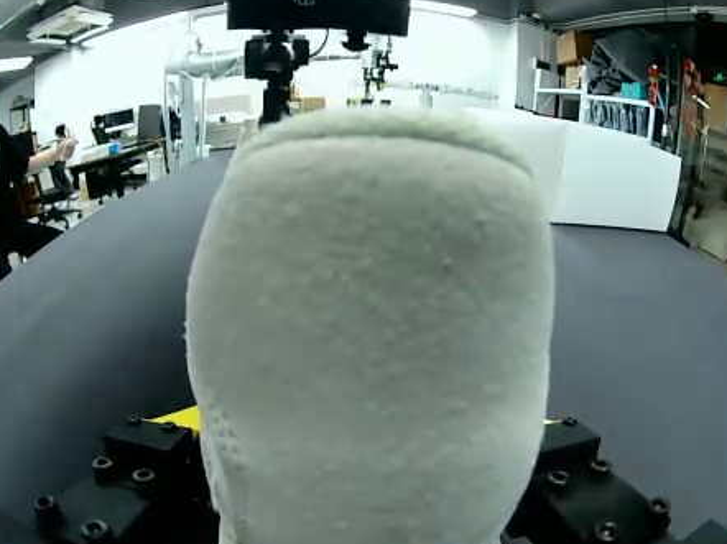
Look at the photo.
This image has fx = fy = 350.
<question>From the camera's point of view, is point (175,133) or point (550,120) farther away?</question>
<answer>Point (175,133)</answer>
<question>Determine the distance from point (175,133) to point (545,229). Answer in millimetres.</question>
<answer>Roughly 2527mm</answer>
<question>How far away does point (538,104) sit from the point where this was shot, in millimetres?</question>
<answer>Roughly 3955mm</answer>
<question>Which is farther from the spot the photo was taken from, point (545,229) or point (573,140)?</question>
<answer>Point (573,140)</answer>
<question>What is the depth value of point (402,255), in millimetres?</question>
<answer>Roughly 50mm</answer>
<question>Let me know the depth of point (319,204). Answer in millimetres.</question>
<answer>Roughly 50mm</answer>
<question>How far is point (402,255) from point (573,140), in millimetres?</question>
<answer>Roughly 441mm</answer>
